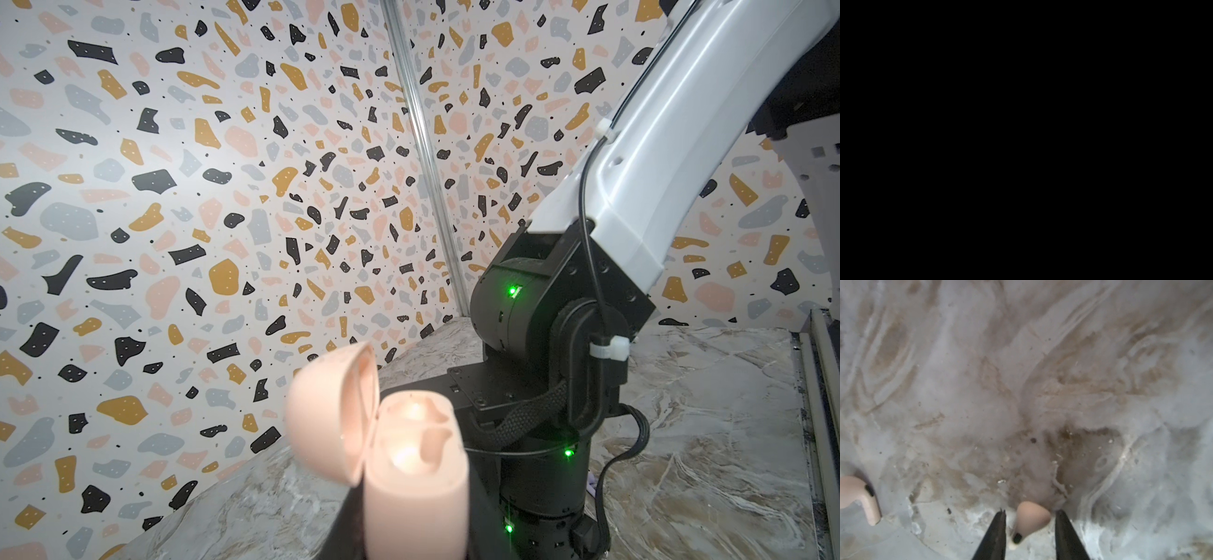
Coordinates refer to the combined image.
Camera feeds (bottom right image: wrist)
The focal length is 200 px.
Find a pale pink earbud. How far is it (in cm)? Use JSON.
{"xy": [1032, 517], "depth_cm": 10.1}
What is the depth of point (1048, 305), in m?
0.077
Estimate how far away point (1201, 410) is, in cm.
7.9
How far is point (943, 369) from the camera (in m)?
0.091
